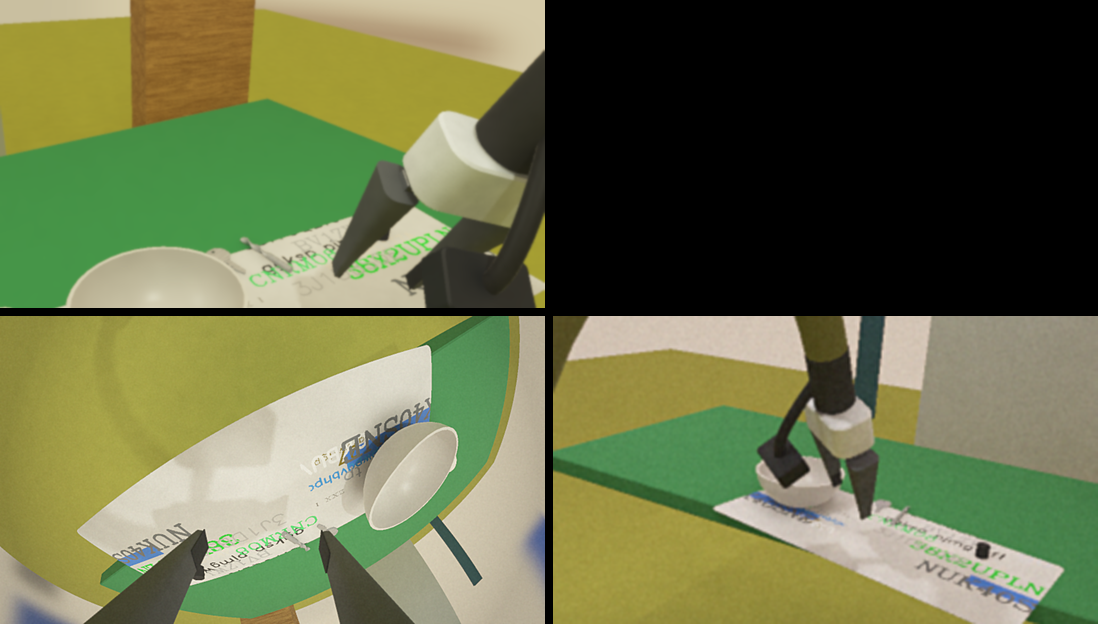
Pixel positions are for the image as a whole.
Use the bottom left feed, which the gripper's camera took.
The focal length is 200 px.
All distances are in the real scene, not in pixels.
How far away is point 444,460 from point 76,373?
45.52 inches

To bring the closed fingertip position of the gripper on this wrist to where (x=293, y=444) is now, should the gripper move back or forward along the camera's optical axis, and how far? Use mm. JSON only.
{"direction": "forward", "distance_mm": 51}

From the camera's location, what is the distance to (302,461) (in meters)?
0.175

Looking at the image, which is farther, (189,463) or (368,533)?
(368,533)

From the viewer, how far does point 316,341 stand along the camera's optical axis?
0.678 m

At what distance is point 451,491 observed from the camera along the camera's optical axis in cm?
37.6

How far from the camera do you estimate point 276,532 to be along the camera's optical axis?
0.767 ft

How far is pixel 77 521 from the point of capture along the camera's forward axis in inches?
34.59

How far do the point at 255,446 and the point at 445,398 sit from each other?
25.2 centimetres

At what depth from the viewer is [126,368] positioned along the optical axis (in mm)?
543

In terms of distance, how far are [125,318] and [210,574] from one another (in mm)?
875

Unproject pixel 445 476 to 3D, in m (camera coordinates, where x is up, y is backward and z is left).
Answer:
(-0.008, -0.182, -0.224)

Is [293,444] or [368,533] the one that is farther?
[368,533]

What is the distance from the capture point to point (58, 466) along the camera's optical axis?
63.0cm

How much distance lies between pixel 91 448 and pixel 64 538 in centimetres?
121.6

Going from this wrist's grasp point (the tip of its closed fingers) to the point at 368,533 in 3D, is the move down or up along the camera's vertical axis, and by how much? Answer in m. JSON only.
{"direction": "down", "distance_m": 0.074}

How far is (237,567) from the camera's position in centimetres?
27.3

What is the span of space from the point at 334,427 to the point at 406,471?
0.148m

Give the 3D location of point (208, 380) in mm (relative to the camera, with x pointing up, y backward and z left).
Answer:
(354, -682, 251)

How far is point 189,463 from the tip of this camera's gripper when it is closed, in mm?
85

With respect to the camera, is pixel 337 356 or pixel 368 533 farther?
pixel 337 356

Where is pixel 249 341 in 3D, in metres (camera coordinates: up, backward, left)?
(0.491, -0.629, 0.084)

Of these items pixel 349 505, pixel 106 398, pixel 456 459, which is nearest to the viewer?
pixel 349 505

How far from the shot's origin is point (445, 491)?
1.161 ft

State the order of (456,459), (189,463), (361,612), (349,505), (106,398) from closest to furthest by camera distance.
(361,612) → (189,463) → (349,505) → (456,459) → (106,398)

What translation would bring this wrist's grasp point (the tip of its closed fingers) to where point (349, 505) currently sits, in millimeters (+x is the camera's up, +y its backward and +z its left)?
(-4, -130, -106)

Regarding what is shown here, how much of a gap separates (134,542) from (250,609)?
1.440 ft
